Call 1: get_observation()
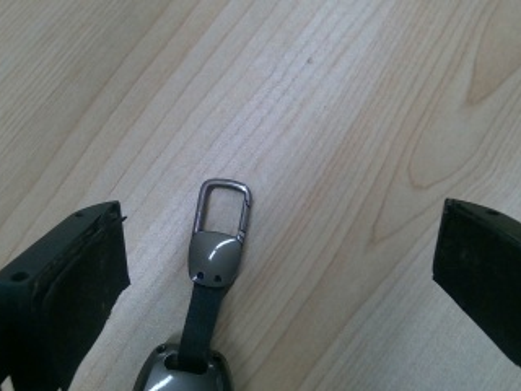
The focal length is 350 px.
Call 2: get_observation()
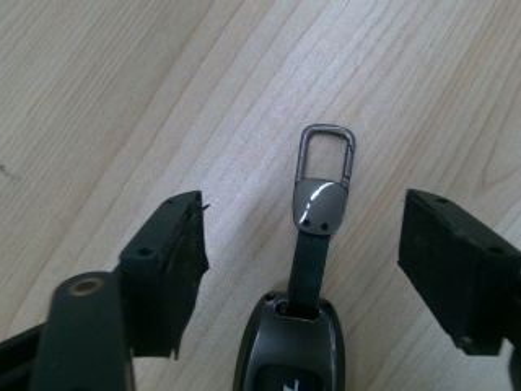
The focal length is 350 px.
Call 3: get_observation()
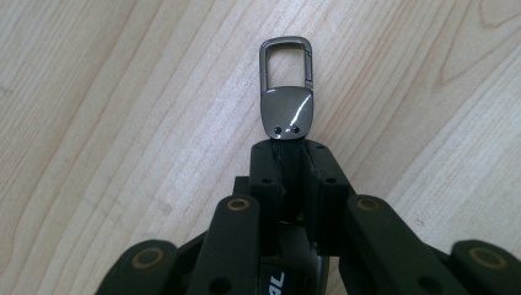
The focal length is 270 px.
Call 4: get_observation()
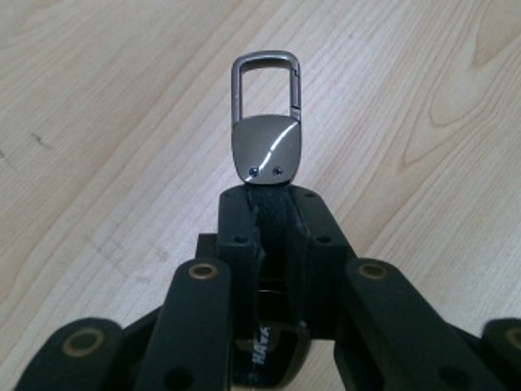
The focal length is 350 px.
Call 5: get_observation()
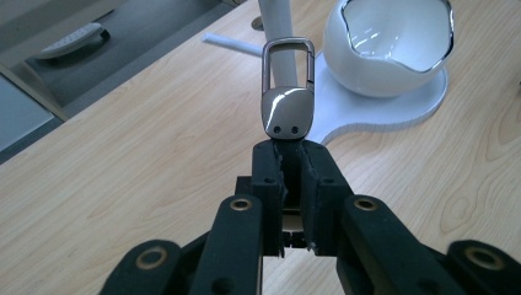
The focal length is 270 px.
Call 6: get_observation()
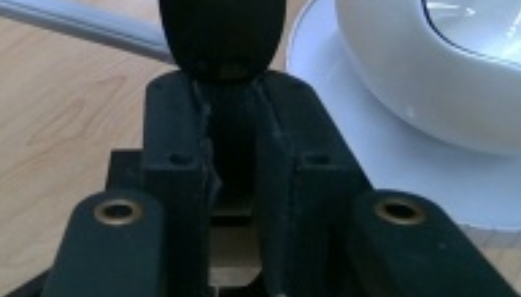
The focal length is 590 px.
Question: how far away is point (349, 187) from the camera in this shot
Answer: About 81 mm from the camera.

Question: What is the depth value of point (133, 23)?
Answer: The camera is 123 mm from point (133, 23).

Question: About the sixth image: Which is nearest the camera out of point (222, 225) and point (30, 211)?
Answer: It looks like point (222, 225) is nearer.

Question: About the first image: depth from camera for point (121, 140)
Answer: 148 mm from the camera.

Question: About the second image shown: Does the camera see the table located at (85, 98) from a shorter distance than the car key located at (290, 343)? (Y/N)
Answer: N

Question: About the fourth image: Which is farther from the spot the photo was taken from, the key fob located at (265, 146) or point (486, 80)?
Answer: Point (486, 80) is further away.

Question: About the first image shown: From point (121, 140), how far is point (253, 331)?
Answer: Straight line: 97 mm.

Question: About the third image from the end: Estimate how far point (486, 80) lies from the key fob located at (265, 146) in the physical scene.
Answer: About 161 mm, straight-line.

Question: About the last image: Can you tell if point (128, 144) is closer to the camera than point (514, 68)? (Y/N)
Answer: N

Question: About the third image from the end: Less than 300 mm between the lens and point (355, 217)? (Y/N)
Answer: Y

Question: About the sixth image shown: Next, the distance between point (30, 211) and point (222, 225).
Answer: Around 181 mm.

